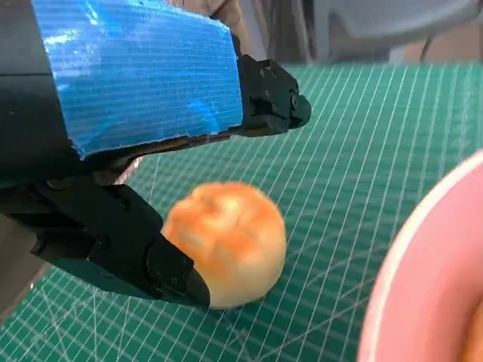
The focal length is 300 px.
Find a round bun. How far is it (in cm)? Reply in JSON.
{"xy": [225, 241], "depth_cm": 15.0}
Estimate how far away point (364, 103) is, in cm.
25.1
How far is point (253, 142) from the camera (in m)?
0.261
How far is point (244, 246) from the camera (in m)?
0.148
